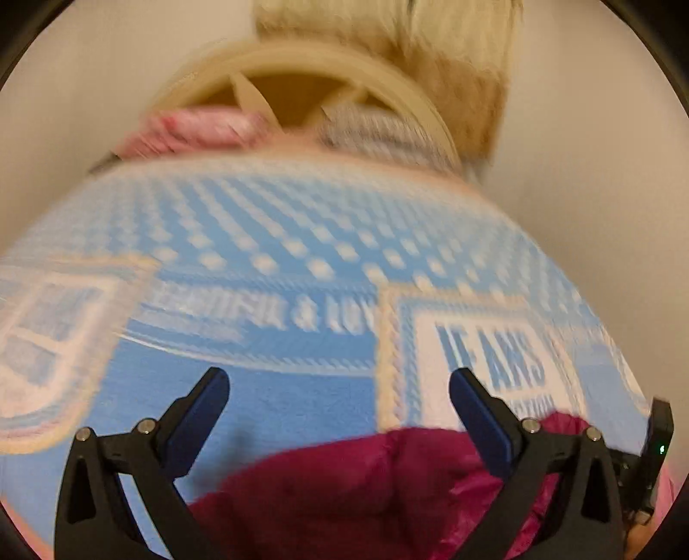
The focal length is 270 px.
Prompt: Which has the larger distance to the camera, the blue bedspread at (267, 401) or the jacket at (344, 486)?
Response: blue bedspread

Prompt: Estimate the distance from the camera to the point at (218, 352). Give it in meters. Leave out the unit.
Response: 0.221

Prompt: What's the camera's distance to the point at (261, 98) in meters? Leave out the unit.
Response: 1.011

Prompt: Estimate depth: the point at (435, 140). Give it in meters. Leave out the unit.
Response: 1.125

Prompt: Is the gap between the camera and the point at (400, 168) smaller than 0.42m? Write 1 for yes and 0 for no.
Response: 0

